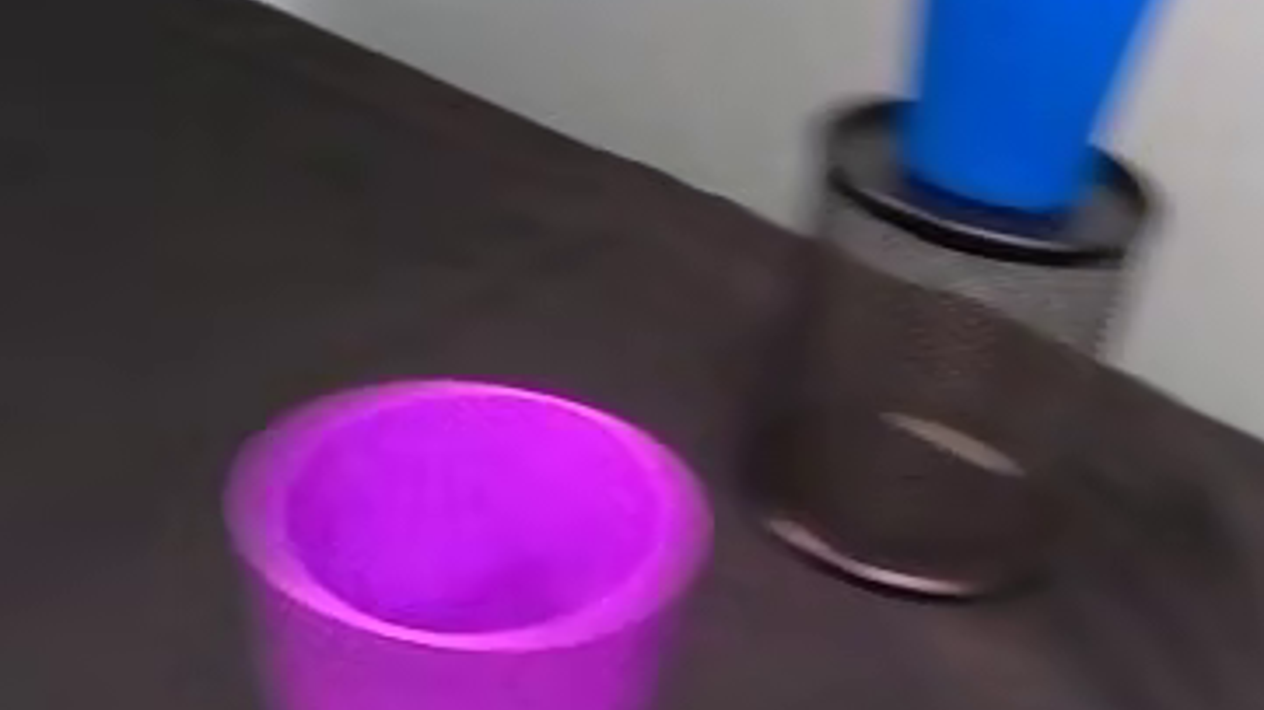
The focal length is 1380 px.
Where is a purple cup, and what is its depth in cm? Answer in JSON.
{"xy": [470, 557], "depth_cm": 23.9}
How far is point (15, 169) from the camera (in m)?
0.43
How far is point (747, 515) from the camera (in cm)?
35.4
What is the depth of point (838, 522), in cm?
33.7
